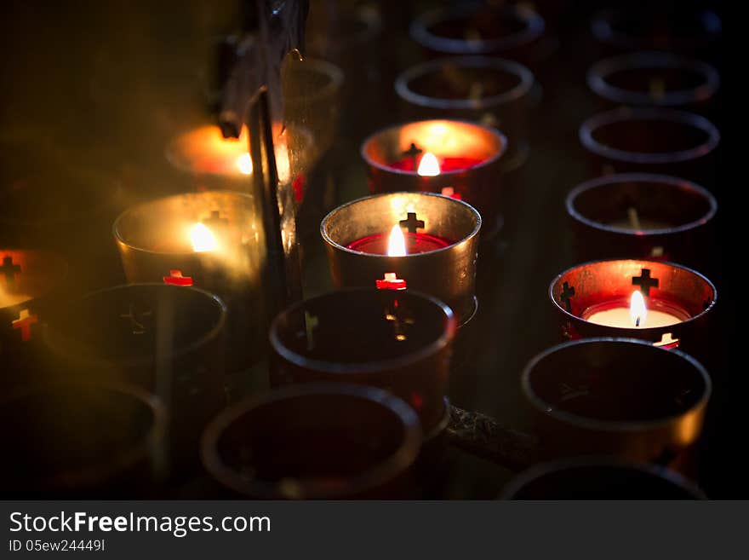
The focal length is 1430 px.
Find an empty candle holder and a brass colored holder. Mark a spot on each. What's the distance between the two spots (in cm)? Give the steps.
Empty candle holder: pixel (314, 445), depth ≈ 41.0 cm
Brass colored holder: pixel (616, 400), depth ≈ 45.7 cm
Offset in the image plane ≈ 9.5 cm
Depth offset = 45.7 - 41.0 = 4.7 cm
Distance = √(offset in the image plane² + depth offset²) = √(9.5² + 4.7²) = 10.6 cm
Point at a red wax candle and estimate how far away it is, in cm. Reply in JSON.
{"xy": [410, 239], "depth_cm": 52.0}
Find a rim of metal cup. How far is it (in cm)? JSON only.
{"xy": [302, 391], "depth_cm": 39.8}
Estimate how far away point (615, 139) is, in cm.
70.0
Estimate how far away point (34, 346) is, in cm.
46.0
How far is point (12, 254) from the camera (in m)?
0.544
